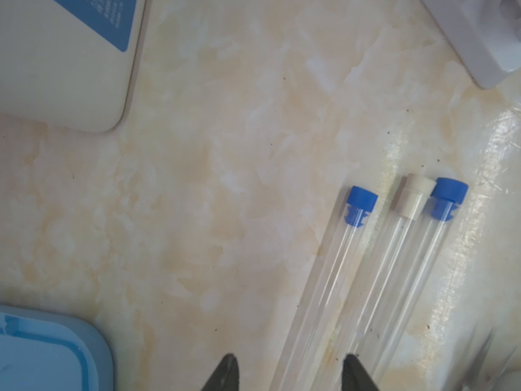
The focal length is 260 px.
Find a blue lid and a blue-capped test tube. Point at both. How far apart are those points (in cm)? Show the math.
Blue lid: pixel (450, 190), depth ≈ 13.8 cm
Blue-capped test tube: pixel (319, 303), depth ≈ 16.6 cm
Offset in the image plane ≈ 9.3 cm
Depth offset = 16.6 − 13.8 = 2.8 cm
Straight-line distance = √(offset in the image plane² + depth offset²) = √(9.3² + 2.8²) = 9.7 cm
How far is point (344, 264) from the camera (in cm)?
16.2
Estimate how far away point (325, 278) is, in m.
0.164
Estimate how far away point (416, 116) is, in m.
0.149
